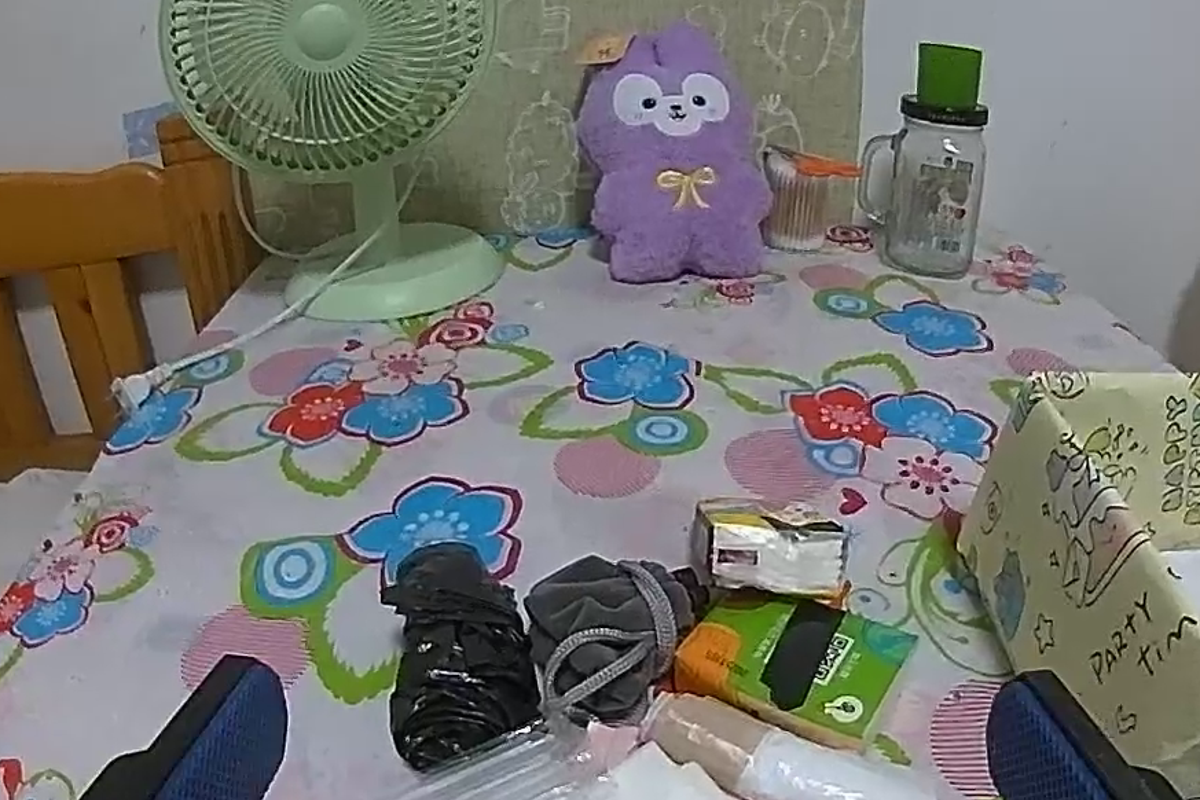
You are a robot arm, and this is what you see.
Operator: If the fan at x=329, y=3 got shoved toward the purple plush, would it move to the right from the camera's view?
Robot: yes
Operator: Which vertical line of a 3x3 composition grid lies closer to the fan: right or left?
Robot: left
